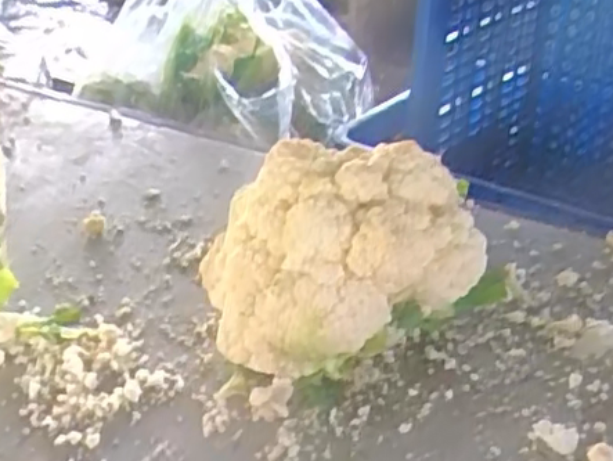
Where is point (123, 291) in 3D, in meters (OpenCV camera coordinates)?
(-0.135, 0.045, 0.621)

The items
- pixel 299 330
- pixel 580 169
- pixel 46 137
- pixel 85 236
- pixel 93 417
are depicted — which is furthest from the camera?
pixel 580 169

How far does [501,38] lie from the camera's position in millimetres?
1001

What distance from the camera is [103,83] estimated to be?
1189 mm

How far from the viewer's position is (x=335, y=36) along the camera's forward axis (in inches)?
48.61

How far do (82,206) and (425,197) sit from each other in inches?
14.43

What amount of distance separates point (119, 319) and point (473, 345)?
0.246m

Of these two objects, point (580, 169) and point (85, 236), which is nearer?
point (85, 236)

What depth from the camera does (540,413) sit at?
1.620ft

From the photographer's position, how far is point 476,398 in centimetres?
51.2

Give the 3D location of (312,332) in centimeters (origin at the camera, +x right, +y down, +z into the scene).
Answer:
(0.3, 5.6, 45.4)

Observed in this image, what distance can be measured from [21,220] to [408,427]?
40.3cm

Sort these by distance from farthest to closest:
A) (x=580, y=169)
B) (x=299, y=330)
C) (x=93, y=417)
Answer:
(x=580, y=169)
(x=93, y=417)
(x=299, y=330)

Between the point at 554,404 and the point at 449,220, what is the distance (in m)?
0.131

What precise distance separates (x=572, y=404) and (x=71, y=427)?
0.300m

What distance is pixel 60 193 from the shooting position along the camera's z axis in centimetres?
76.5

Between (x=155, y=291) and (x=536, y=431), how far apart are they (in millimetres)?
293

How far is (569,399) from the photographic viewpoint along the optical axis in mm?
504

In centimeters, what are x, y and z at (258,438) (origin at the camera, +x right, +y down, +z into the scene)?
(-2.8, 12.0, 48.2)

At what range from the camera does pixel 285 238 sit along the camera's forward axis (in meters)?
0.475

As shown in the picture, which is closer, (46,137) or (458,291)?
(458,291)

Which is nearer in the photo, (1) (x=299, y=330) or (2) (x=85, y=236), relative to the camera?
(1) (x=299, y=330)

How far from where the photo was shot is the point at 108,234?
696mm
